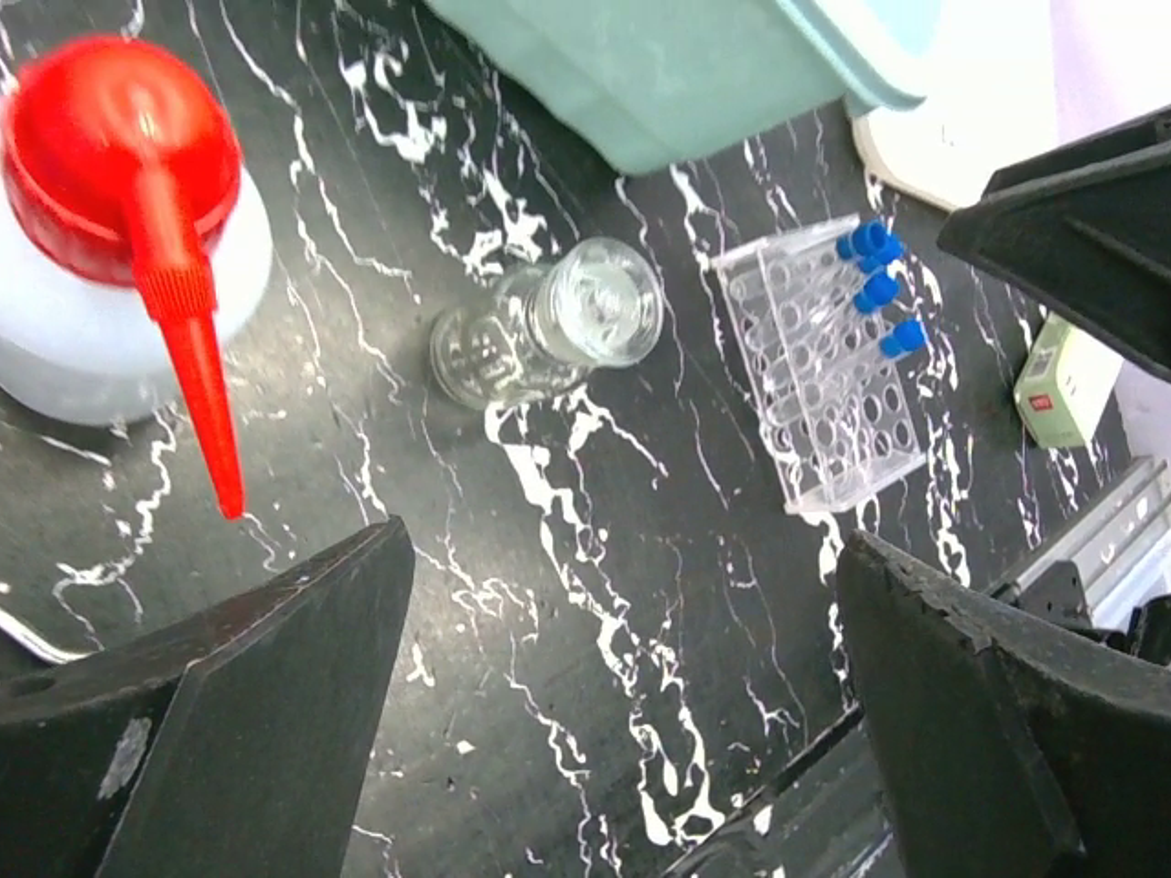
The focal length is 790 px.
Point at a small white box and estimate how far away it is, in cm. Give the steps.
Position in the image: (1067, 383)
Opposite edges: (1023, 368), (1104, 408)
Span in pixels = √((1104 − 1023)² + (408 − 368)²) = 90 px
Real span ≈ 6.4 cm
Depth = focal length × real span / span in pixels = 790 × 6.4 / 90 = 56.2 cm
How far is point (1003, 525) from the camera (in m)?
0.519
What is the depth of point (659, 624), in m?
0.346
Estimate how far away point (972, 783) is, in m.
0.090
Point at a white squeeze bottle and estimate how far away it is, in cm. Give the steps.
Position in the image: (92, 200)
Opposite edges: (21, 70), (235, 516)
Span in pixels = √((235 − 21)² + (516 − 70)²) = 495 px
Real span ≈ 7.4 cm
Depth = focal length × real span / span in pixels = 790 × 7.4 / 495 = 11.8 cm
